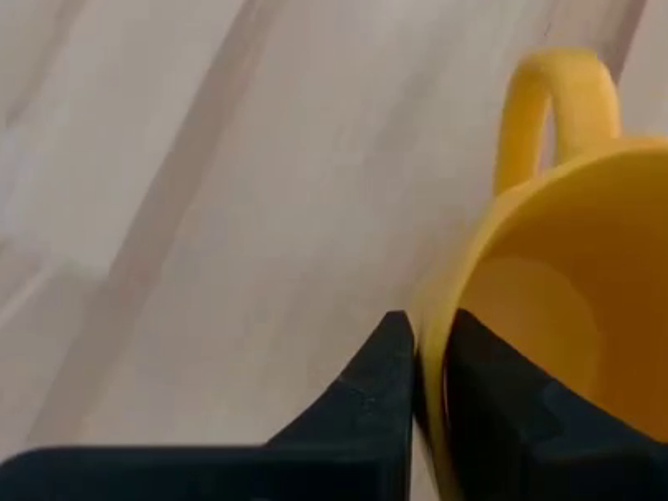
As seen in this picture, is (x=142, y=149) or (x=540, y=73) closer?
(x=540, y=73)

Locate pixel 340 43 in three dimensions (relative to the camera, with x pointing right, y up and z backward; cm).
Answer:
(0.3, 7.5, -19.2)

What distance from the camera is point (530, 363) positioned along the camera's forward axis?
0.078 meters

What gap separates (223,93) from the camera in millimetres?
187

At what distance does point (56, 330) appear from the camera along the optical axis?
17.7 centimetres

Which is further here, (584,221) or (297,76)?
(297,76)

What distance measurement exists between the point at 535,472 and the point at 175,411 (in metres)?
0.144

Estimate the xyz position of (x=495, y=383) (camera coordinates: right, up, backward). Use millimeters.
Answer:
(23, -18, -73)

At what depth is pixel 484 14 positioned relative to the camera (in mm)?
197

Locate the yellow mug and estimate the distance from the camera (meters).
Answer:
(650, 320), 0.130 meters

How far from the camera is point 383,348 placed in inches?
3.40

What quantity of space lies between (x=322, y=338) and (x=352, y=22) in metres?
0.114

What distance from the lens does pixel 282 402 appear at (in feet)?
0.595

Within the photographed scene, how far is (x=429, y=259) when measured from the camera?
18.9 centimetres

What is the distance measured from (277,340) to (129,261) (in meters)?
0.055

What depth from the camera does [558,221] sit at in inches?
5.00

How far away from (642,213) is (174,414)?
15.0cm
